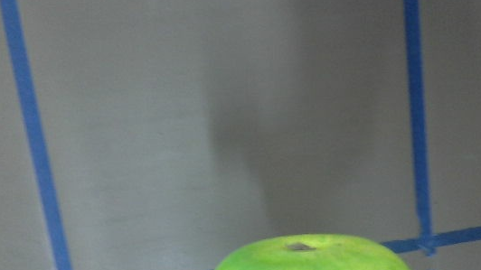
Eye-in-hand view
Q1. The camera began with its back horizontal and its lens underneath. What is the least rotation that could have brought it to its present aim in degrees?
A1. 7°

